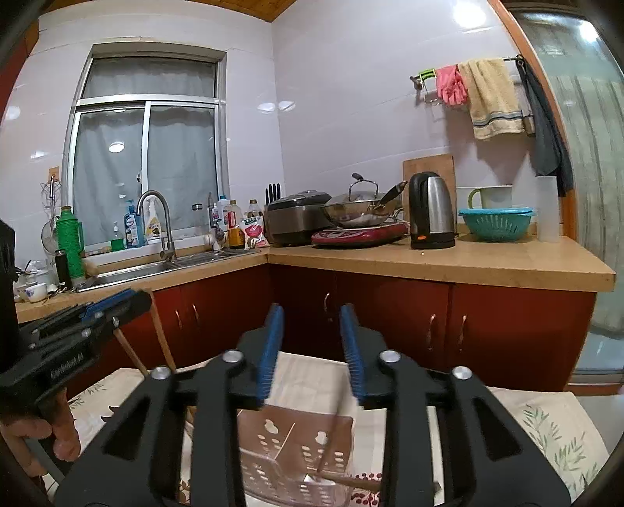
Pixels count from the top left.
Give me the range from the camera to the holder @ (299, 436).
A) 0.419 metres
B) 0.898 metres
C) 1.927 metres
D) 0.195 metres
D)
Which object, the point at (178, 261) or the point at (420, 266), has more distance to the camera?
A) the point at (420, 266)
B) the point at (178, 261)
B)
The point at (349, 456) vs the point at (472, 268): is the first one farther from the camera?
A) No
B) Yes
A)
From where the camera sits, does the point at (124, 158) lie nearer than the point at (330, 297)?
A) Yes
B) No
B)
Estimate the camera's range to the point at (118, 231).
A) 0.233 metres
B) 0.481 metres
C) 0.996 metres
C)
how far between the point at (472, 268) and the holder @ (299, 436)
A) 0.093 metres
B) 0.440 metres
C) 0.203 metres
B)
Please compute the straight-line distance between the point at (330, 297) and the point at (178, 261).
A) 0.372 metres
B) 0.787 metres
B)
